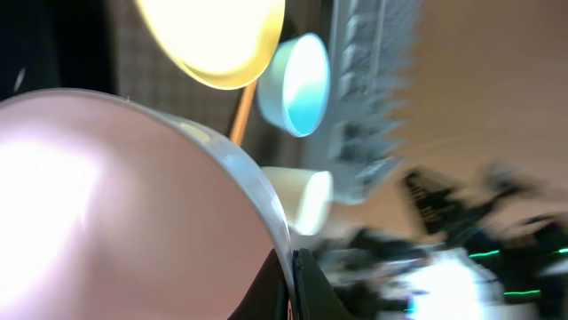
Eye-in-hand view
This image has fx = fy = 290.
The front-to-back separation from the point at <318, 286> back to the point at <110, 178> is 5.9 centimetres.
